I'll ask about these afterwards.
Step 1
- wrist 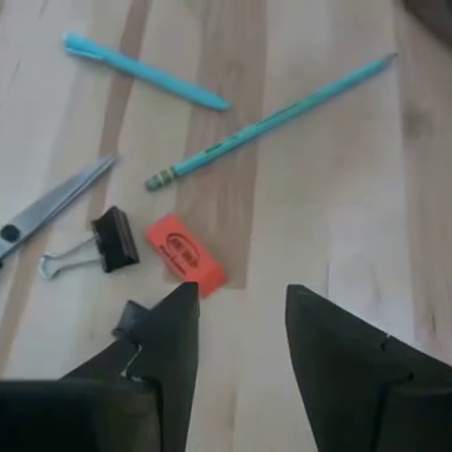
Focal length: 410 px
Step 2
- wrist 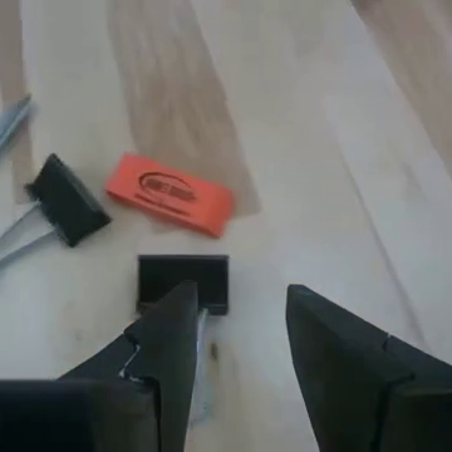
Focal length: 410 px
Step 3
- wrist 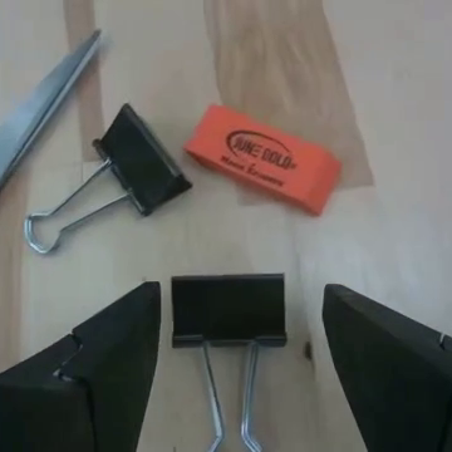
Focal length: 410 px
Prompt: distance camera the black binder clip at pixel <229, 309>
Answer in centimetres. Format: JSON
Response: {"estimate_cm": 11.7}

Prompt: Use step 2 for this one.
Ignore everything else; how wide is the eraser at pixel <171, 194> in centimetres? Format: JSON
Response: {"estimate_cm": 2.1}

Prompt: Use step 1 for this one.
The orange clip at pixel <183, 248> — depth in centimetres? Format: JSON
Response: {"estimate_cm": 22.6}

